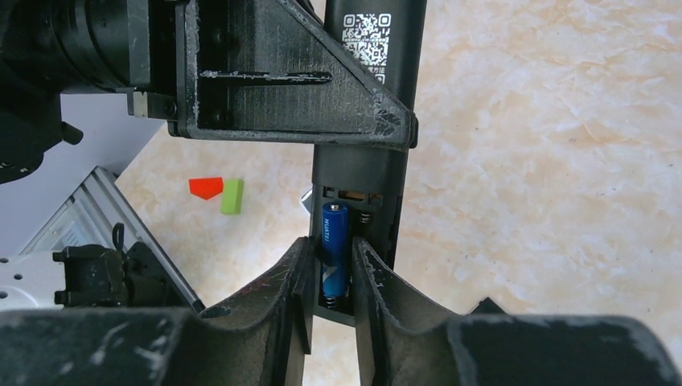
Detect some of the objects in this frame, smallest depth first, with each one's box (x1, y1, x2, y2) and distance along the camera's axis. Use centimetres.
1. black plastic part: [169, 0, 416, 151]; 13.3 cm
2. black plastic part: [310, 0, 426, 323]; 13.6 cm
3. black plastic part: [471, 298, 506, 314]; 35.3 cm
4. green block: [220, 179, 244, 215]; 50.0 cm
5. red block: [189, 178, 224, 200]; 50.9 cm

